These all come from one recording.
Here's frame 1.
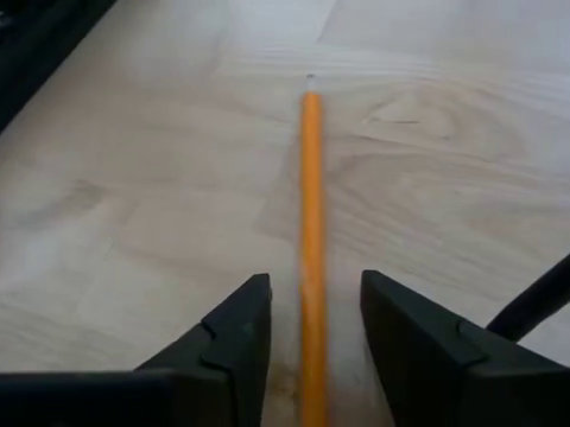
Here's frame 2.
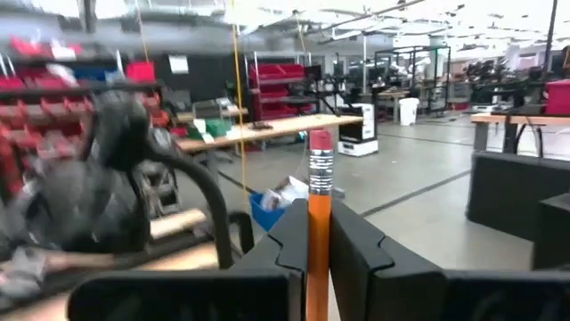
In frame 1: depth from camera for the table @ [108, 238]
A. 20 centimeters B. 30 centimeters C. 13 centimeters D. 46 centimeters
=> C
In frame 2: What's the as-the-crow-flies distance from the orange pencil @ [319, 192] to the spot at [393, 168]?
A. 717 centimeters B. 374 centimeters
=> B
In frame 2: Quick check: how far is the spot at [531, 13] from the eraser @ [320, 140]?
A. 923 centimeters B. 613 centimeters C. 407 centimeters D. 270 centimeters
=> B
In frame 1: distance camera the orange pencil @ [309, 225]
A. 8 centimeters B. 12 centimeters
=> B
